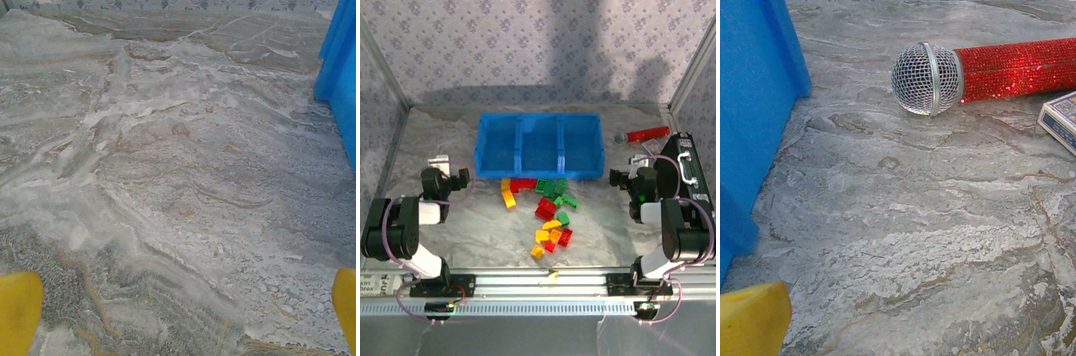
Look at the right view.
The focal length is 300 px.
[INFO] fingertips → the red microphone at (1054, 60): 20.3 centimeters
